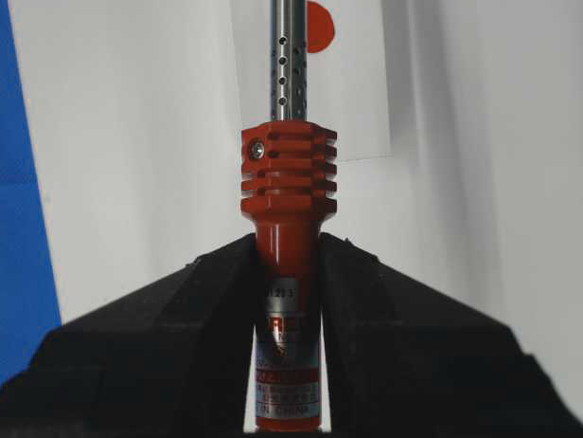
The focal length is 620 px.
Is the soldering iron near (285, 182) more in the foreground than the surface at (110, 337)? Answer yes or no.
No
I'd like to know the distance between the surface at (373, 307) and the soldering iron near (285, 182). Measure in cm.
Roughly 5.8 centimeters.
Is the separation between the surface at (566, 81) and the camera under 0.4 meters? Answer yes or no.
Yes
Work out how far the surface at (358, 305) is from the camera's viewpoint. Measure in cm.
Roughly 9.5 centimeters.
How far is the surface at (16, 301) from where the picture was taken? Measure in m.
Roughly 0.261 meters from the viewpoint.
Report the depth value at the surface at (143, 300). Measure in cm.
The surface at (143, 300) sits about 9.7 centimeters away.
